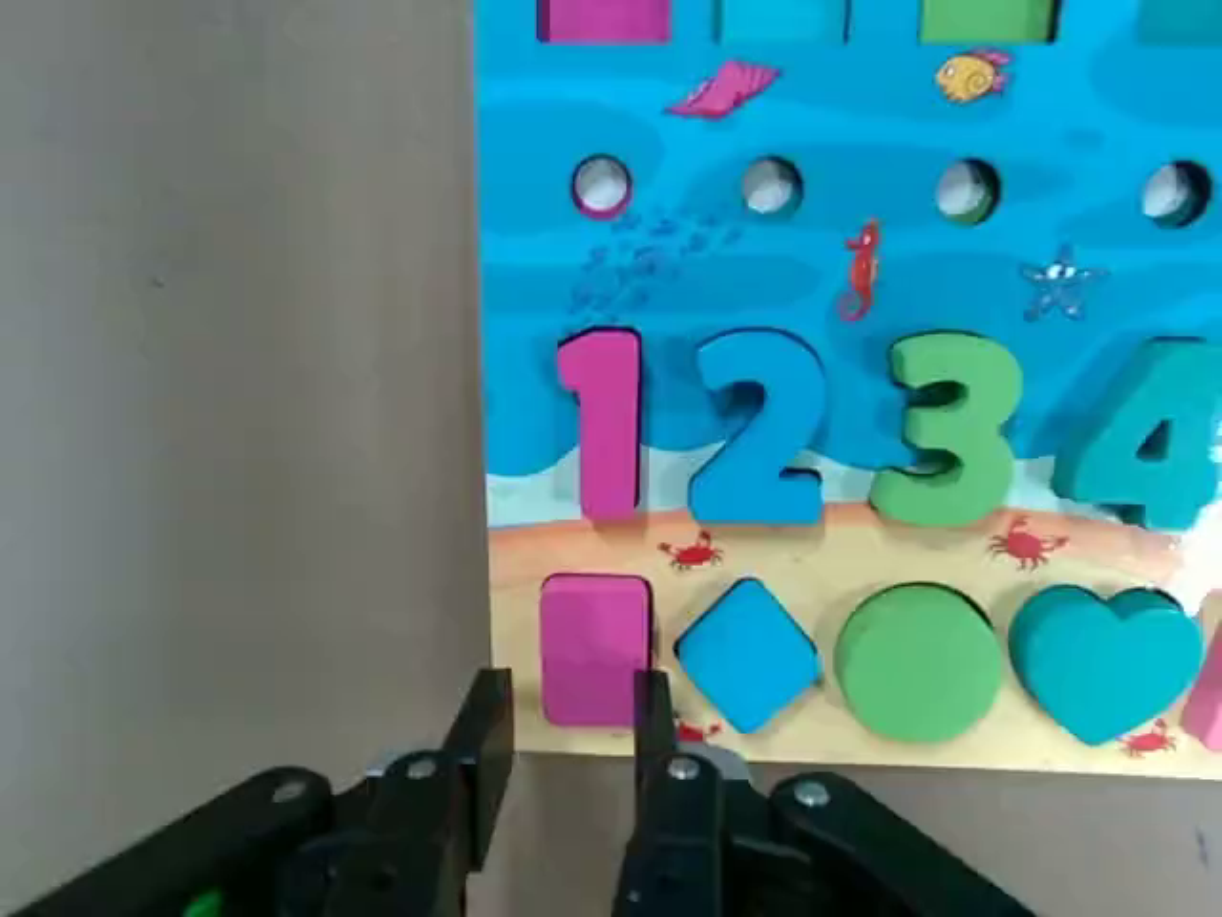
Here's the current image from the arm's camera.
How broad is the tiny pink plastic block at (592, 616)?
Best guess: 23 mm.
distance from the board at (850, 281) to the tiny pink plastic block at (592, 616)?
They're about 86 mm apart.
